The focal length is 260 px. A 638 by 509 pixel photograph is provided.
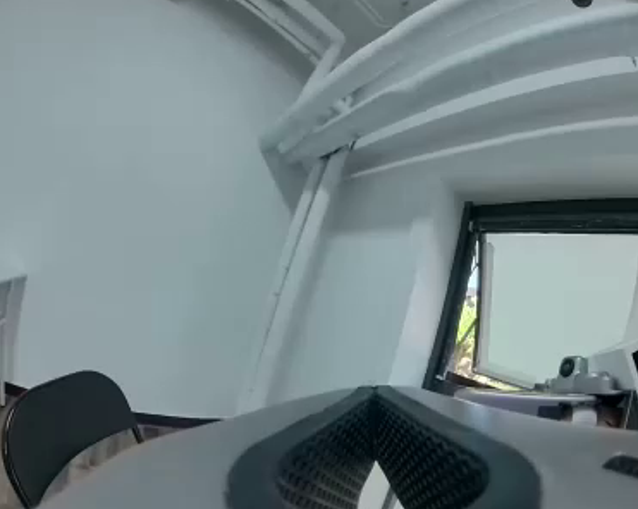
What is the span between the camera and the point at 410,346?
0.996m

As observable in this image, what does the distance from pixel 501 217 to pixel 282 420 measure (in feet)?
4.338

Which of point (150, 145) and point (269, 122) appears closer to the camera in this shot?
point (150, 145)

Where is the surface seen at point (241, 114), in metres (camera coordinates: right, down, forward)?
(-0.563, -0.970, 1.716)

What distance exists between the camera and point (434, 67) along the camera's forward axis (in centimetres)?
80.1

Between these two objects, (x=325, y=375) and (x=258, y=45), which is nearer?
(x=325, y=375)

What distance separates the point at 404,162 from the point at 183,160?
1.338m

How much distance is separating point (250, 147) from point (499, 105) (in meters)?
1.534

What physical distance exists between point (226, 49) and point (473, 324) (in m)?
2.405

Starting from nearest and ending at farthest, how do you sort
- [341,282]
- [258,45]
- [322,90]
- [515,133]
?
[515,133] → [322,90] → [341,282] → [258,45]

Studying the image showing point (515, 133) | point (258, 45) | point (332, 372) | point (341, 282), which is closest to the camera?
point (515, 133)

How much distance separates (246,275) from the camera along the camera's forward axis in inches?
70.98

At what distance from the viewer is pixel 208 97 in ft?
5.204

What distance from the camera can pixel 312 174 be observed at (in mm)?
1667

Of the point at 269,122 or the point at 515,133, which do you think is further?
the point at 269,122

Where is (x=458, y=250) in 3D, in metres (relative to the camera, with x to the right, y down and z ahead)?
(0.672, -0.025, 1.140)

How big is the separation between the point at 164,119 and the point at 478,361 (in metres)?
2.324

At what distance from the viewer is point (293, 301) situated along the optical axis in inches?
55.93

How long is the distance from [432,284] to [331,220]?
85.3 centimetres

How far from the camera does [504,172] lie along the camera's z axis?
2.903 feet

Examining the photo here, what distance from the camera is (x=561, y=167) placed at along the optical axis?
2.318ft

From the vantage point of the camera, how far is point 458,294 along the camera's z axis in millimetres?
1096

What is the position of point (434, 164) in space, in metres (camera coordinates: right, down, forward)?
(0.552, -0.454, 1.156)
